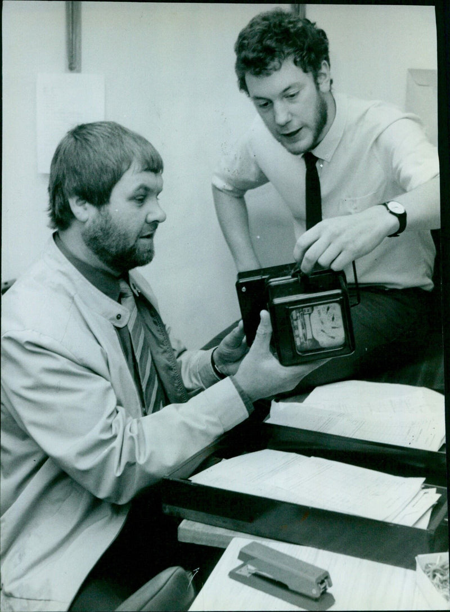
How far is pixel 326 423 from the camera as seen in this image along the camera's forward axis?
58.4 inches

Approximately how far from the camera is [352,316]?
1.49 meters

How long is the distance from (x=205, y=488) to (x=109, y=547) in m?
0.28

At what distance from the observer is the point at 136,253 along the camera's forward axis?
1410mm

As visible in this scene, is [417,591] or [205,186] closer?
[417,591]

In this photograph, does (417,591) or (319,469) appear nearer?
(417,591)

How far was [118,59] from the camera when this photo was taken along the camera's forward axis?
4.53 ft

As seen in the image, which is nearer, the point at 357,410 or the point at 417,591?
the point at 417,591

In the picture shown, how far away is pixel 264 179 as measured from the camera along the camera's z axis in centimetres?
149

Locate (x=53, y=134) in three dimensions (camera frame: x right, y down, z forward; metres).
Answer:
(-0.39, -0.39, 1.36)

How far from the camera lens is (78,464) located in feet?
4.19

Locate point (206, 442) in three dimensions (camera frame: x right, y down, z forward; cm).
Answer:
(-4, 32, 139)

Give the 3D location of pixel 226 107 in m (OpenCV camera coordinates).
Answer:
(0.00, -0.47, 1.41)

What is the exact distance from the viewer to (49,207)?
137 cm

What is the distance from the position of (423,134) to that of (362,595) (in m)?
1.06

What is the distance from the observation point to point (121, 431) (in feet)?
4.29

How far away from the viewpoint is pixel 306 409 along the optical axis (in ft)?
4.96

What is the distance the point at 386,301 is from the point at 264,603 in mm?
788

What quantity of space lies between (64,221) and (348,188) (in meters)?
0.69

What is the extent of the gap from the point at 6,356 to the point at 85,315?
0.62 feet

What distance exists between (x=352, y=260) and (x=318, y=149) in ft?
0.94
